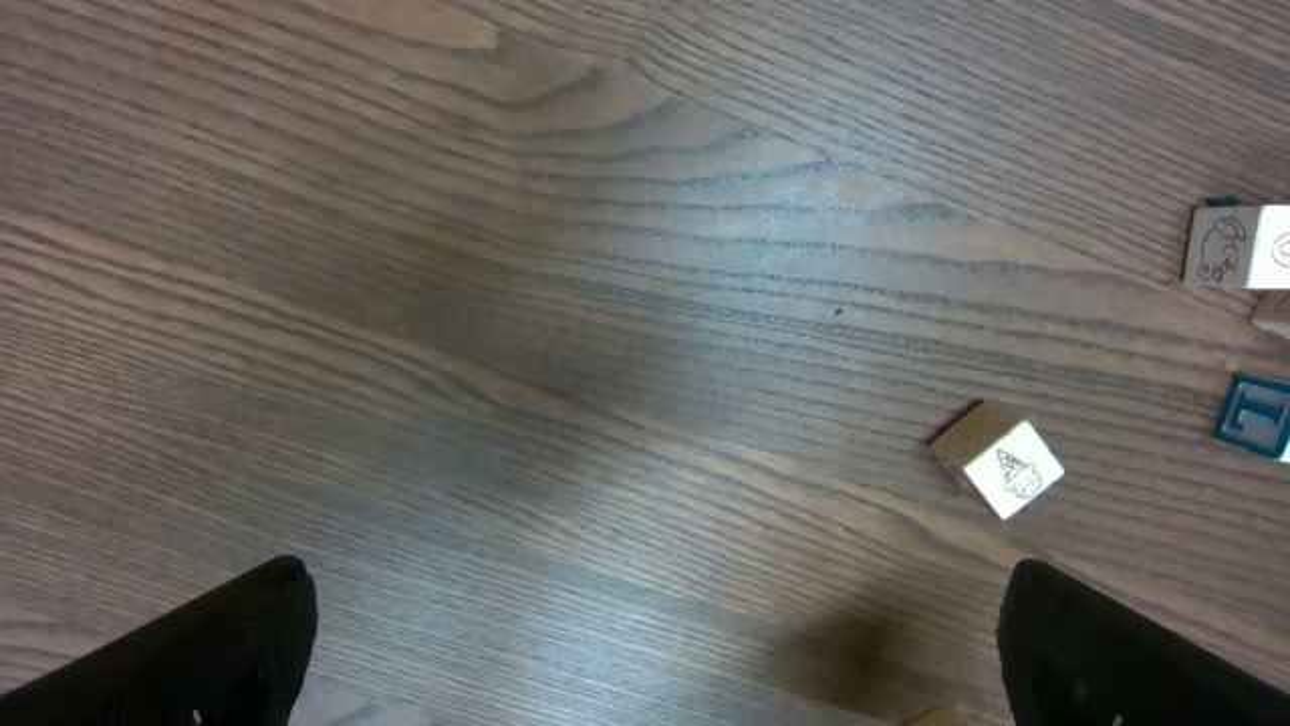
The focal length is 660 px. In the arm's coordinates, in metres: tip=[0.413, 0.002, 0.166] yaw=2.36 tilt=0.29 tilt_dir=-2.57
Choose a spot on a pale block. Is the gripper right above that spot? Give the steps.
Pale block: pixel (1238, 245)
Where the gripper would land: (617, 374)
Gap right in the image: about 0.231 m
Gap up in the image: about 0.054 m
Image right, in the arm's axes = (cos(yaw), sin(yaw)) = (cos(2.36), sin(2.36)) = (-0.710, 0.704)
Image up, in the arm's axes = (-sin(yaw), cos(yaw)) = (-0.704, -0.710)
Move = gap right * image right + gap up * image up = 0.231 * (-0.710, 0.704) + 0.054 * (-0.704, -0.710) = (-0.202, 0.124) m
Target = tip + move = (0.413, 0.002) + (-0.202, 0.124) = (0.211, 0.126) m
Distance to move = sqrt((-0.202)^2 + 0.124^2) = 0.237 m
Lined up (within 0.02 m)? 0.237 >= 0.02, so no
